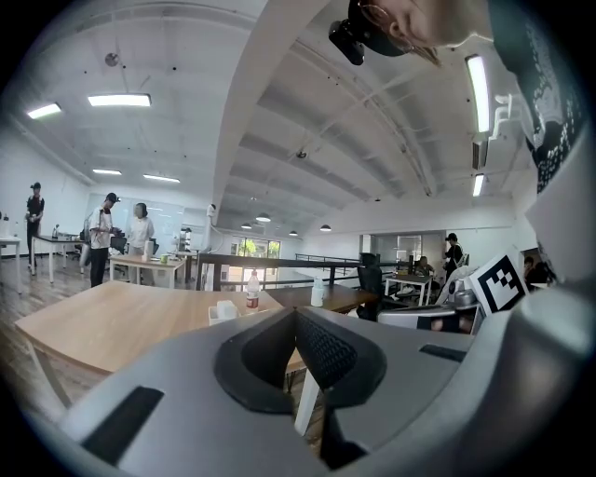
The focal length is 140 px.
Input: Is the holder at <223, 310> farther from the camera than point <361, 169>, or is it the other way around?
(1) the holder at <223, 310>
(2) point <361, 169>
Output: (2) point <361, 169>
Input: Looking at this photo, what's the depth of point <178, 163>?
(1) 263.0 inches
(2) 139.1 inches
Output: (2) 139.1 inches
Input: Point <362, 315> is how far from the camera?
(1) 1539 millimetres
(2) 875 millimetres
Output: (1) 1539 millimetres
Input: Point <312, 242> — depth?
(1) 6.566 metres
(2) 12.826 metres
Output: (1) 6.566 metres
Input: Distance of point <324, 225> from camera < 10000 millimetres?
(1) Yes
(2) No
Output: (1) Yes
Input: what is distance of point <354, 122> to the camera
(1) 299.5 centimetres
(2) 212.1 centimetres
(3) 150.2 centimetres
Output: (2) 212.1 centimetres
